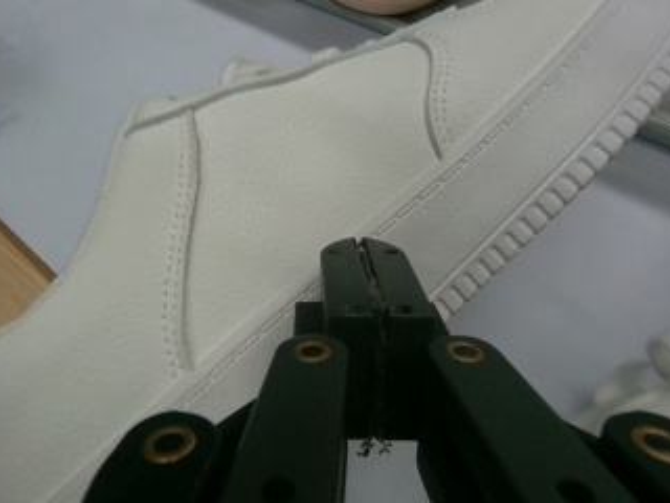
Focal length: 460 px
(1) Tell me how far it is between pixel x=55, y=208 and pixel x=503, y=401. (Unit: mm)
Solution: Approximately 260 mm.
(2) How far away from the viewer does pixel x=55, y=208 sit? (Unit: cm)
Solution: I'd say 24.6 cm.
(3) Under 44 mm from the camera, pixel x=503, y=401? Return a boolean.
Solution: False
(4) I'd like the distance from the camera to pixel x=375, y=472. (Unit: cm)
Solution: Depth: 17.2 cm.
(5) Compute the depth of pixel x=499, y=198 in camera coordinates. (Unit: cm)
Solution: It's about 13.8 cm away.
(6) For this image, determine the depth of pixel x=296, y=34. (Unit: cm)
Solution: I'd say 31.7 cm.
